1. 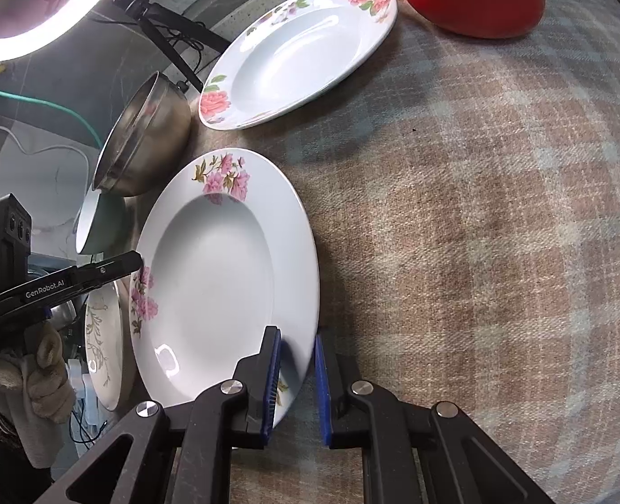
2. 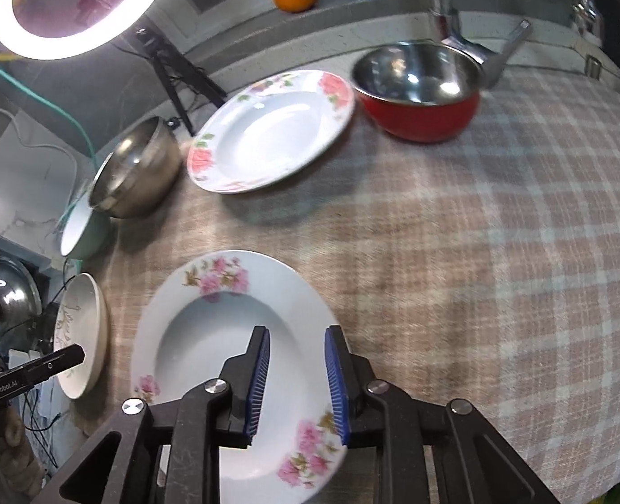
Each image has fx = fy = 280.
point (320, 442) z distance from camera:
5.3 inches
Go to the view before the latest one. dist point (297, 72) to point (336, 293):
7.0 inches
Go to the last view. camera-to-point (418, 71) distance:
8.1 inches
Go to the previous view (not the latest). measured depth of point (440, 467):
1.9 inches
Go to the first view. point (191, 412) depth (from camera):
2.4 inches
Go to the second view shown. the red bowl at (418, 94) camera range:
8.5 inches
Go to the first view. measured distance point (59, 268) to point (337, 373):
28.5 inches
